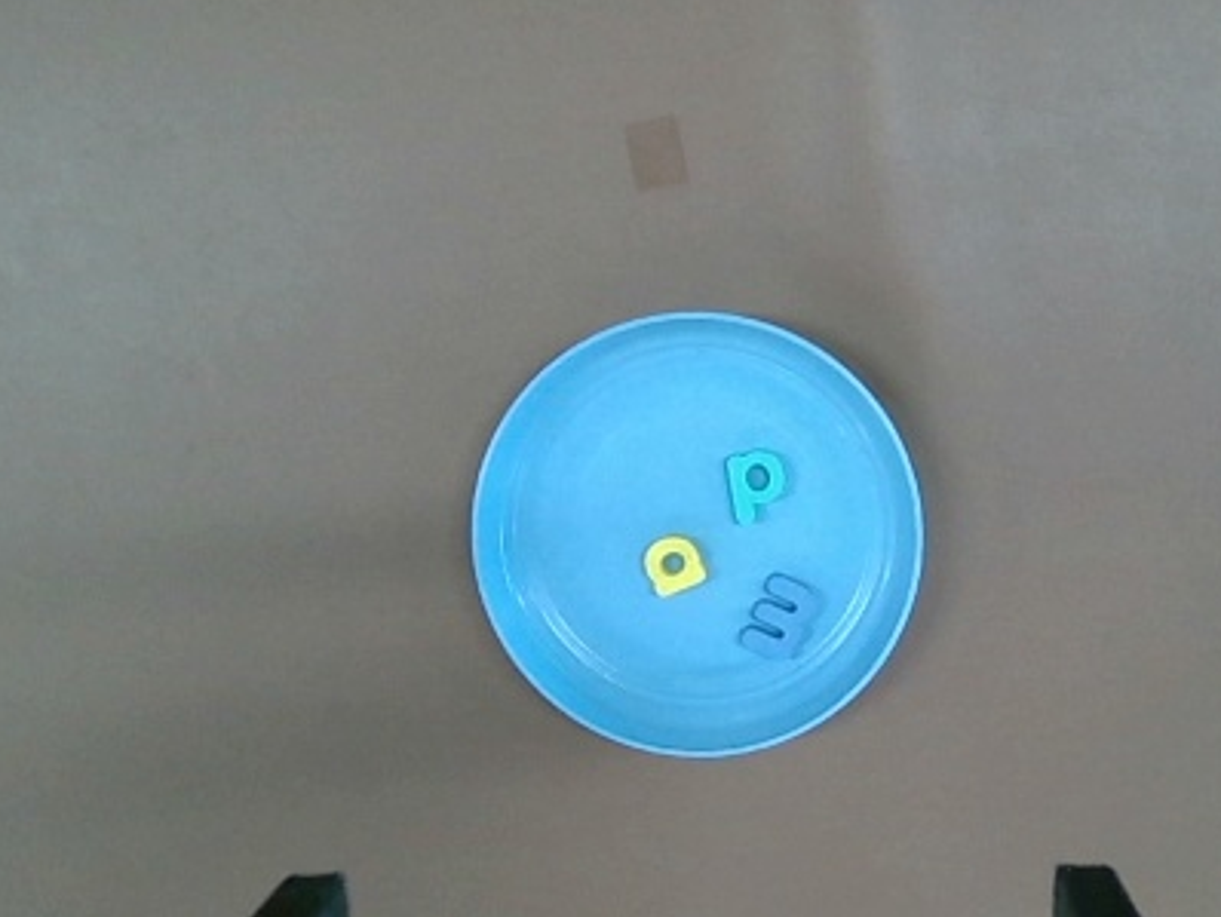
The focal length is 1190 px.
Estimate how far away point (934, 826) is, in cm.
56.0
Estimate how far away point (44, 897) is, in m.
0.570
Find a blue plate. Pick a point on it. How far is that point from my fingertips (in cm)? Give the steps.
Where the fingertips would meet: pixel (708, 892), depth ≈ 16.4 cm
Blue plate: pixel (559, 614), depth ≈ 54.2 cm
Ahead = object depth - fingertip depth = 54.2 - 16.4 = 37.8 cm
Right of the fingertips ≈ -9.1 cm
Down from the fingertips ≈ 1.6 cm
Straight-line distance = sqrt(ahead^2 + right^2 + down^2) = sqrt(37.8^2 + (-9.1)^2 + 1.6^2) = 38.9 cm
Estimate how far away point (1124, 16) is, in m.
0.515
